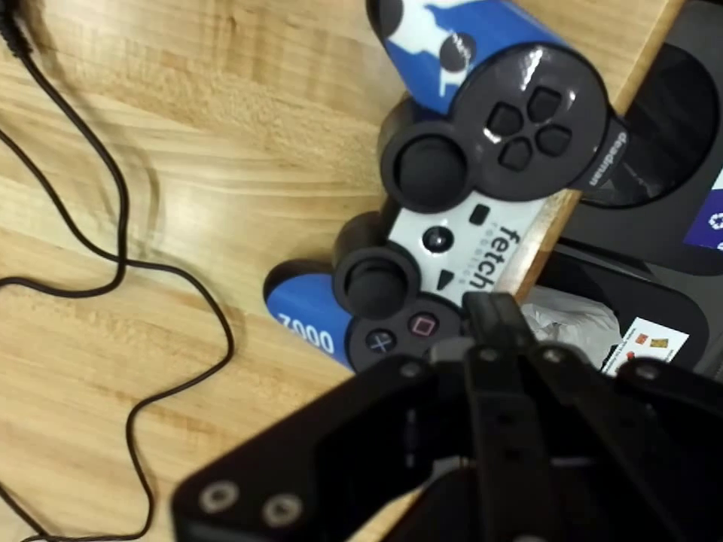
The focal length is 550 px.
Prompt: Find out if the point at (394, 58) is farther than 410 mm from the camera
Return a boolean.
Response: false

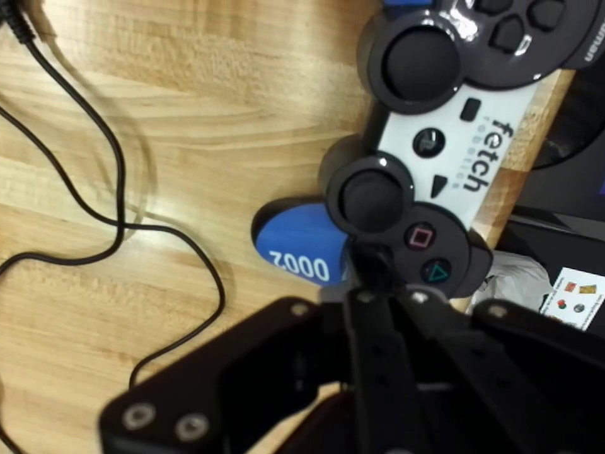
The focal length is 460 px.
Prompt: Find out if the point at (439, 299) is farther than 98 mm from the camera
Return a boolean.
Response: true

